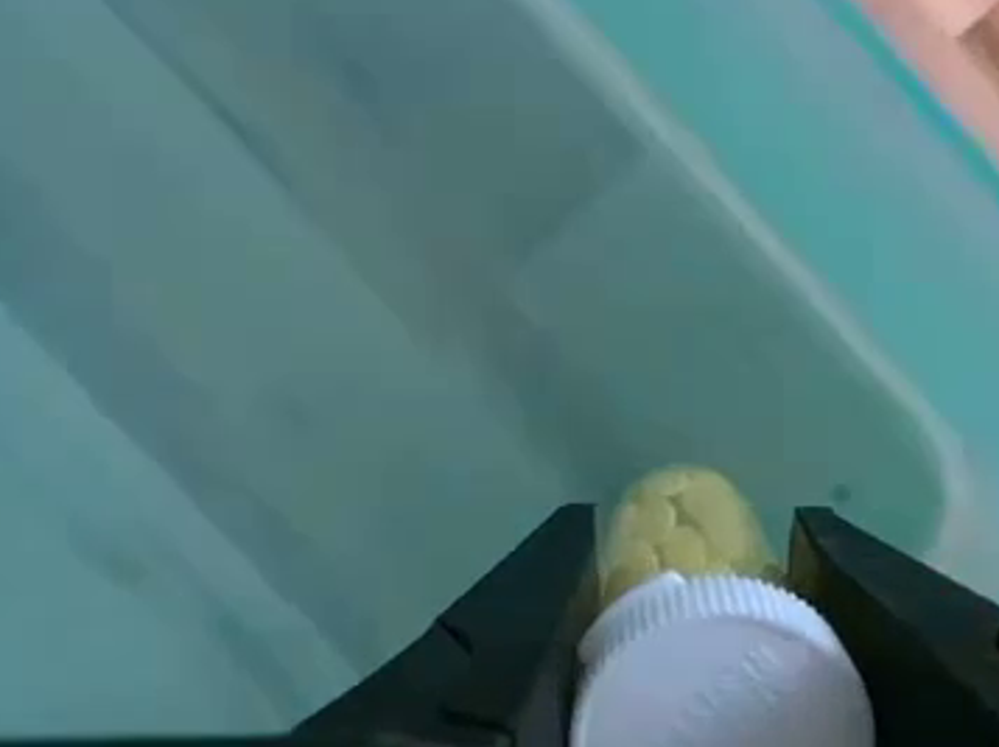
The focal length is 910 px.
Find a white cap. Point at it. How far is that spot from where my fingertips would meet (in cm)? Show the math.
Where the fingertips would meet: at (708, 538), depth ≈ 10.9 cm
White cap: at (726, 709), depth ≈ 7.6 cm
Forward = object depth - fingertip depth = 7.6 - 10.9 = -3.3 cm
Right of the fingertips ≈ -0.2 cm
Down from the fingertips ≈ 0.9 cm
Distance = √(forward² + right² + down²) = √((-3.3)² + (-0.2)² + 0.9²) = 3.4 cm
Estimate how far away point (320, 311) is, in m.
0.141
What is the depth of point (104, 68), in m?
0.139
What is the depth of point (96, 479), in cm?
14.5
